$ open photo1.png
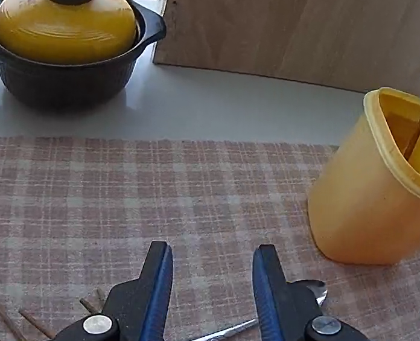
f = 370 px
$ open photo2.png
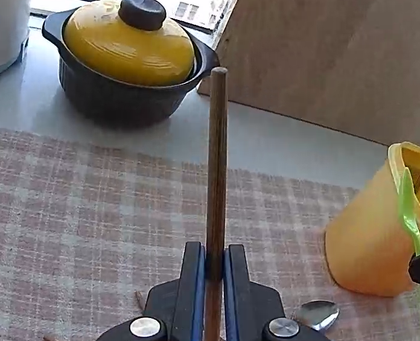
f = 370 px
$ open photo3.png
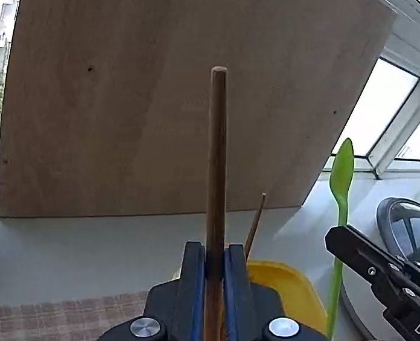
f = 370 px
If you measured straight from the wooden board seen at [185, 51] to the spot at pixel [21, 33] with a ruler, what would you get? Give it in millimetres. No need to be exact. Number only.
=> 185
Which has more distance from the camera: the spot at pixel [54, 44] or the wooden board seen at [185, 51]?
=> wooden board seen at [185, 51]
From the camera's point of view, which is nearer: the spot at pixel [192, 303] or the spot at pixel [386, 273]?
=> spot at pixel [192, 303]
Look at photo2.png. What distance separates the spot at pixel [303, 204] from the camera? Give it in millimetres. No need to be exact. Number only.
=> 435
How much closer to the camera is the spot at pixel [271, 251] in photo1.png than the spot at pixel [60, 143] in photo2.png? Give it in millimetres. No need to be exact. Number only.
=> 235
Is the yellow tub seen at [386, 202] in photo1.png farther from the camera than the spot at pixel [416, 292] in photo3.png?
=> yes
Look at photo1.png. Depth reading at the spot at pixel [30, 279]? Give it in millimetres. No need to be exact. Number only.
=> 246
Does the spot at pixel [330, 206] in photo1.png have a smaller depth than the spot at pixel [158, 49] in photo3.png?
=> yes
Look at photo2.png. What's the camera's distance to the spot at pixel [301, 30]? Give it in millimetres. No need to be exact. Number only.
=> 450
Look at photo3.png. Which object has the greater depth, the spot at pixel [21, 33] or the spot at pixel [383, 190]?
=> spot at pixel [383, 190]
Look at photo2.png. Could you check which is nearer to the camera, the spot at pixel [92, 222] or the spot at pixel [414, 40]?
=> spot at pixel [92, 222]
